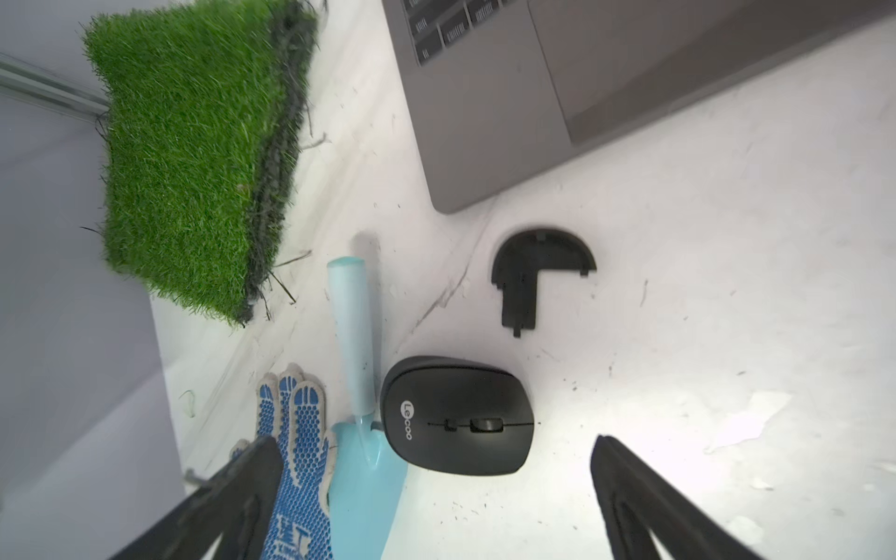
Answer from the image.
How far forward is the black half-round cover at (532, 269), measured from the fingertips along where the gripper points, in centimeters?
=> 10 cm
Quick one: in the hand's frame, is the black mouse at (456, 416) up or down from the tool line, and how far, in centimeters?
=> 6 cm down
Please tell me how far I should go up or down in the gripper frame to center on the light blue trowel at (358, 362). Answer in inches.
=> 2 in down
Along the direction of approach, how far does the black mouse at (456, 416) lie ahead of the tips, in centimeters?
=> 6 cm
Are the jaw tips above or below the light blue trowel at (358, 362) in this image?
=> Below
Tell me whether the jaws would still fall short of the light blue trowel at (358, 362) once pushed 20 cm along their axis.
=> No
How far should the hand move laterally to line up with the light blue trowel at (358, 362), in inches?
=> 2 in to the left
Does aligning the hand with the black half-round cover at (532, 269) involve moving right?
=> Yes
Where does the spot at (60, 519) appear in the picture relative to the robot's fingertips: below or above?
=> Below
